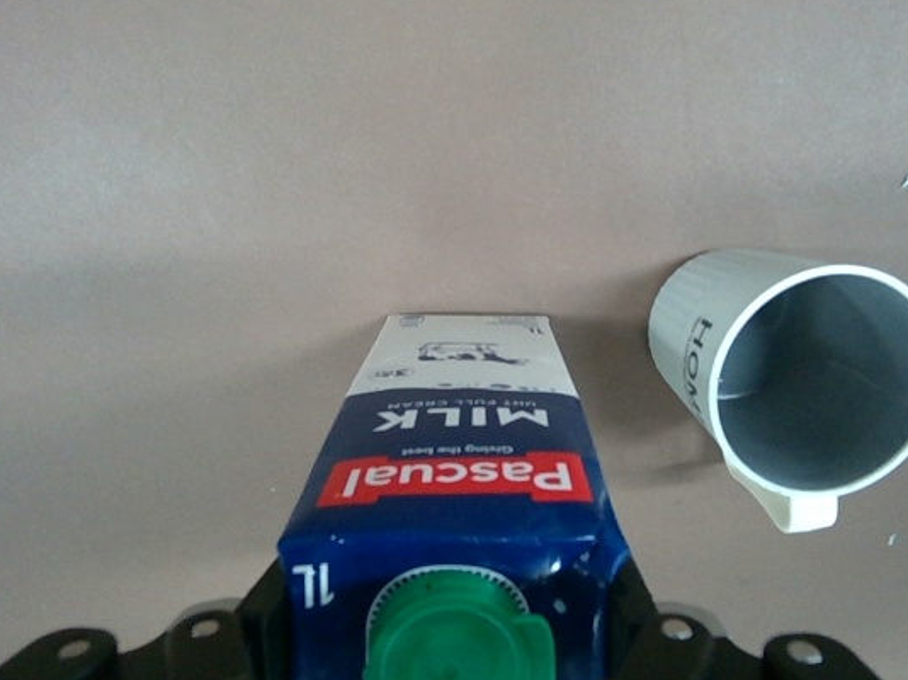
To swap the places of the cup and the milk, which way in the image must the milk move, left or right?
right
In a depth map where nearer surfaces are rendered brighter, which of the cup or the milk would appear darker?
the cup
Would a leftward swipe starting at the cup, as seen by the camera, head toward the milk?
yes
